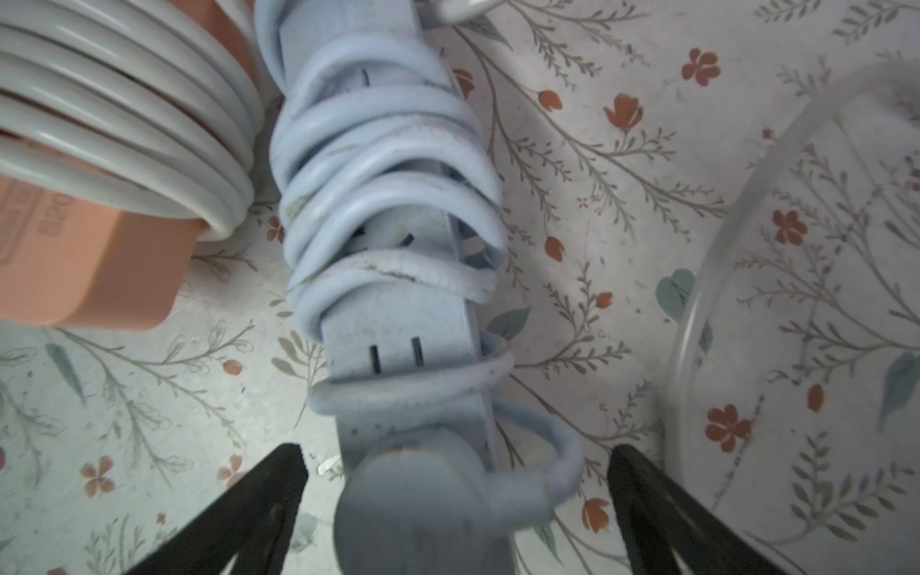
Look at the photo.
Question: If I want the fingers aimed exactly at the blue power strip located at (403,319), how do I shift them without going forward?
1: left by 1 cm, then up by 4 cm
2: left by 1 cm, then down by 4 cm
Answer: 1

